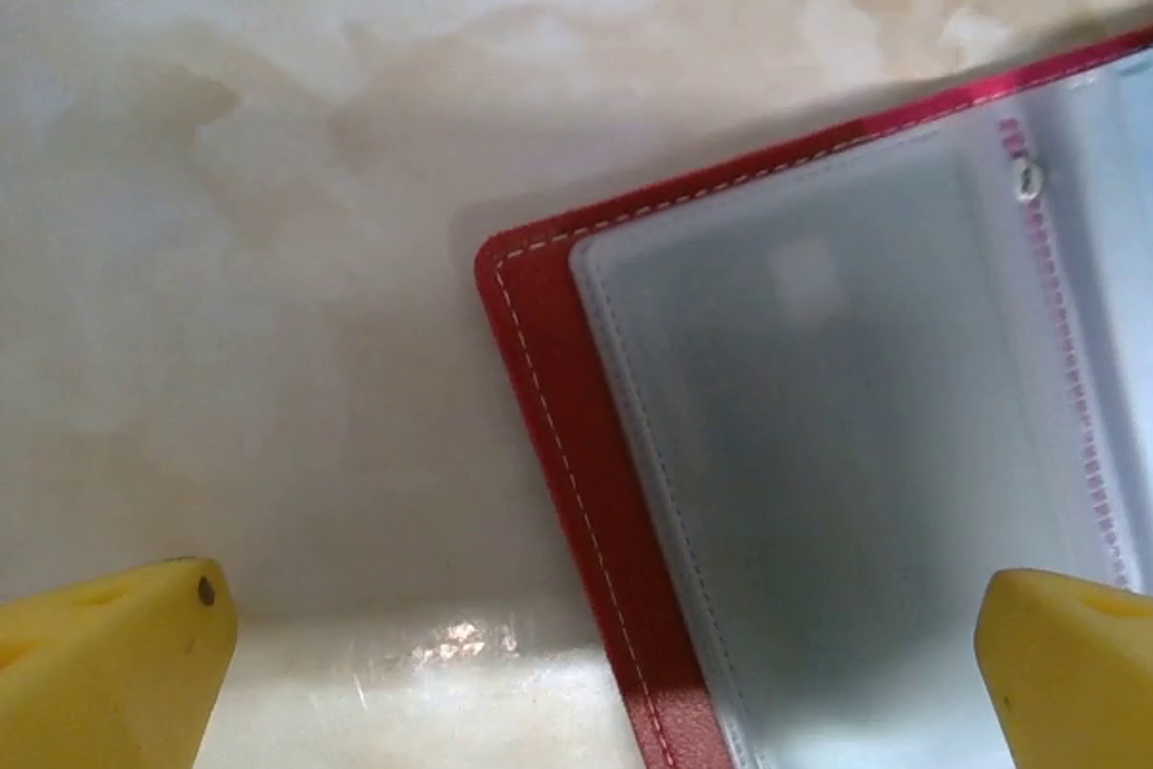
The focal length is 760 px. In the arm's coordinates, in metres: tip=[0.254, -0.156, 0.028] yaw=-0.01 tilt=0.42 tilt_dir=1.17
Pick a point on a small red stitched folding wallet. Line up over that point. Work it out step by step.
Small red stitched folding wallet: pixel (848, 370)
Going straight down, the gripper lands at: (587, 556)
Gap right in the image ≈ 0.040 m
Gap up in the image ≈ 0.026 m
Image right, in the arm's axes = (cos(yaw), sin(yaw)) = (cos(-0.01), sin(-0.01)) = (1.000, -0.010)
Image up, in the arm's axes = (-sin(yaw), cos(yaw)) = (0.010, 1.000)
Move = gap right * image right + gap up * image up = 0.040 * (1.000, -0.010) + 0.026 * (0.010, 1.000) = (0.040, 0.026) m
New position = tip + move = (0.254, -0.156) + (0.040, 0.026) = (0.294, -0.130) m
Distance to move = sqrt(0.040^2 + 0.026^2) = 0.048 m
Lined up before the move (within 0.02 m)? 0.048 >= 0.02, so no
